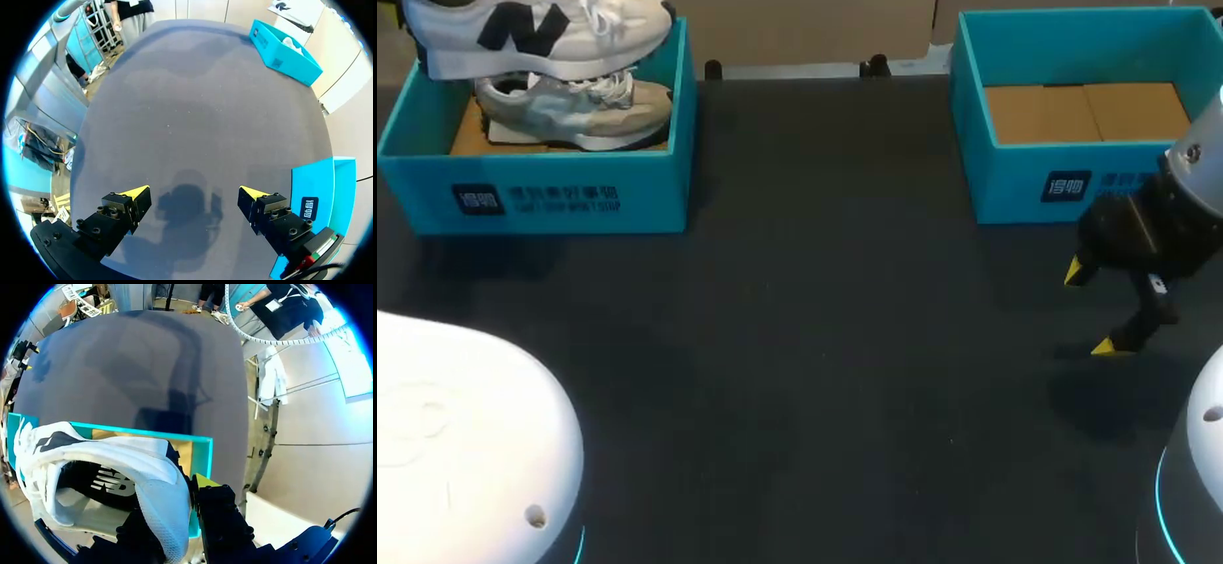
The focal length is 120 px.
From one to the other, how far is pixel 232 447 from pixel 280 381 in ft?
4.997

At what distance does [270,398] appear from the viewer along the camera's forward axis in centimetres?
124.6

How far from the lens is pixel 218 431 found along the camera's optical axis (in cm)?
43.9

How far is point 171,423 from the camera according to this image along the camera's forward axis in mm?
405

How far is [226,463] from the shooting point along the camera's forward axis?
1.438ft

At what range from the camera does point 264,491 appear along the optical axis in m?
1.094

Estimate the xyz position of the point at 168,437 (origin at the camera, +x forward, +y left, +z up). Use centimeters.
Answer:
(26.1, 3.7, -2.3)

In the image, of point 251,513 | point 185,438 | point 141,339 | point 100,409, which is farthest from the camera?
point 251,513

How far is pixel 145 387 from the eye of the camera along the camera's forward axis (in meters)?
0.395

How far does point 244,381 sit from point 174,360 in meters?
0.322

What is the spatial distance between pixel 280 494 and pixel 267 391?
3.962 feet

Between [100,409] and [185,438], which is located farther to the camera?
[100,409]

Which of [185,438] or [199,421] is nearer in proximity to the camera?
[185,438]

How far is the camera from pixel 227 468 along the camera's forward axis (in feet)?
1.437

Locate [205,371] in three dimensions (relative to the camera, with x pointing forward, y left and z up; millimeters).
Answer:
(450, -81, 218)

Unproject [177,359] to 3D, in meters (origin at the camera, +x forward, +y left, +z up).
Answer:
(0.429, 0.032, 0.265)

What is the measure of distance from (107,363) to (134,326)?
23.6cm

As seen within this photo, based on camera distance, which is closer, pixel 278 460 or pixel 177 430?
pixel 177 430

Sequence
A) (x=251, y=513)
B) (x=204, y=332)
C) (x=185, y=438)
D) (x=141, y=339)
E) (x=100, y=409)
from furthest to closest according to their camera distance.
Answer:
(x=251, y=513)
(x=204, y=332)
(x=141, y=339)
(x=100, y=409)
(x=185, y=438)

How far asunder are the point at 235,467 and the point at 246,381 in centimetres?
38.7

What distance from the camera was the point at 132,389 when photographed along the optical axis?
38.5 cm

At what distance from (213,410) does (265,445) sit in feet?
4.588

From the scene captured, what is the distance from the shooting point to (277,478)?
39.46 inches
